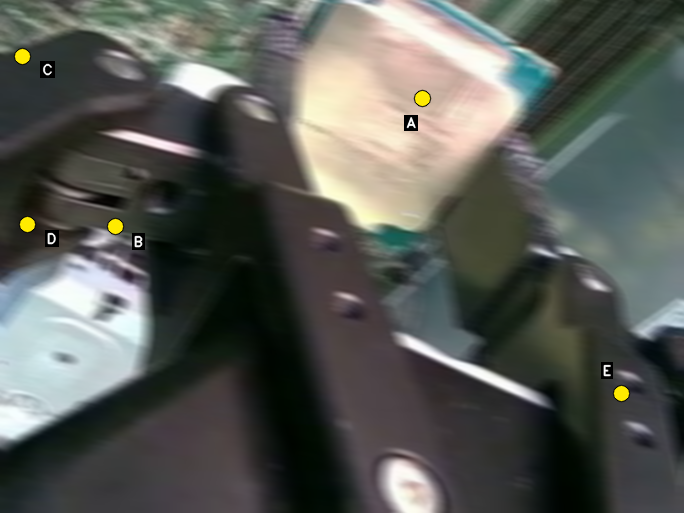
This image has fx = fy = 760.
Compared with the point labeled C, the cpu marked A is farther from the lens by 5 centimetres.
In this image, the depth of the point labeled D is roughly 10 centimetres.
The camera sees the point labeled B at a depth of 10 centimetres.
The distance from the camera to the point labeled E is 9 centimetres.
